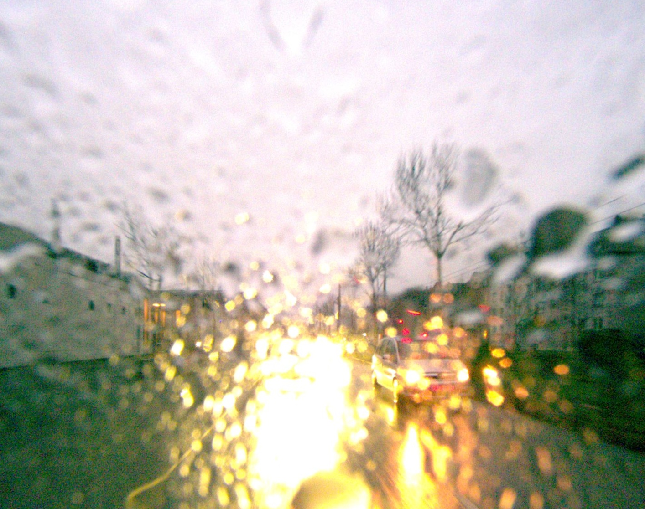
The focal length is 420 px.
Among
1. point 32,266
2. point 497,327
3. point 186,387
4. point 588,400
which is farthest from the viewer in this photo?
point 497,327

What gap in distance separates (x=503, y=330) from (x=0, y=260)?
3061 inches

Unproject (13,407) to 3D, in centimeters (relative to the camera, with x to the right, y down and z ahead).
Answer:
(-710, 343, 853)

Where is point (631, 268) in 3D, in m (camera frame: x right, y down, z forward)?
(36.77, 2.10, 53.12)

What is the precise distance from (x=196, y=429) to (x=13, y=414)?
4244 millimetres

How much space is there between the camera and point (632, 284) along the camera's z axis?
173 feet

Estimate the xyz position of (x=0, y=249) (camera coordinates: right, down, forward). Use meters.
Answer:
(-13.46, -0.22, 16.83)

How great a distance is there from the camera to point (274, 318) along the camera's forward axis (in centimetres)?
1447

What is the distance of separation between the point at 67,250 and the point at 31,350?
274 inches

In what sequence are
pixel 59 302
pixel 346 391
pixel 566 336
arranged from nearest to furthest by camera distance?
pixel 346 391
pixel 59 302
pixel 566 336

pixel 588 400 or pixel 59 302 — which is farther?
pixel 59 302

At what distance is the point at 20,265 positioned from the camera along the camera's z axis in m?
18.0

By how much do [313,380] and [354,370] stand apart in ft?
17.0

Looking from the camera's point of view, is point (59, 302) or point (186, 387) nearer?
point (186, 387)

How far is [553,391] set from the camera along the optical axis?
11.0m

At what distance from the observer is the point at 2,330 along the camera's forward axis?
16340 mm

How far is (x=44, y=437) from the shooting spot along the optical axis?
239 inches

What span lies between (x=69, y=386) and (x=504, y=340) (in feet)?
253

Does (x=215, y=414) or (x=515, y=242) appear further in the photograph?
(x=515, y=242)

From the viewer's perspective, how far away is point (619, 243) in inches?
2113

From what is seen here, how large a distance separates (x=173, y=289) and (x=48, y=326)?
27.2 ft

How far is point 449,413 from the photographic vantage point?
8800mm

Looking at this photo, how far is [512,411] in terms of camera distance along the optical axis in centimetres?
856
